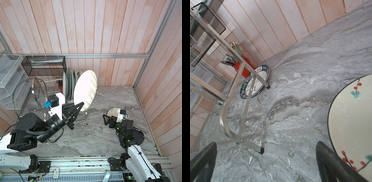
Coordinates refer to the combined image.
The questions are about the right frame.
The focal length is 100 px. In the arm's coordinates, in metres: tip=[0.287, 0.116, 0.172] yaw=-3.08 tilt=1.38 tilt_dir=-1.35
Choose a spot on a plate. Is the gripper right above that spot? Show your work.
Plate: pixel (264, 74)
Going straight down, the gripper lands at: (323, 177)
Error right in the image ≈ -0.120 m
Error up in the image ≈ 0.399 m
Image right, in the arm's axes = (cos(yaw), sin(yaw)) = (cos(-3.08), sin(-3.08)) = (-0.998, -0.062)
Image up, in the arm's axes = (-sin(yaw), cos(yaw)) = (0.062, -0.998)
Move = error right × image right + error up × image up = -0.120 × (-0.998, -0.062) + 0.399 × (0.062, -0.998) = (0.144, -0.391) m
Goal = tip + move = (0.287, 0.116) + (0.144, -0.391) = (0.431, -0.275) m
Length of the move = √(0.144² + (-0.391)²) = 0.417 m
Lined up (within 0.02 m)? 0.417 ≥ 0.02, so no
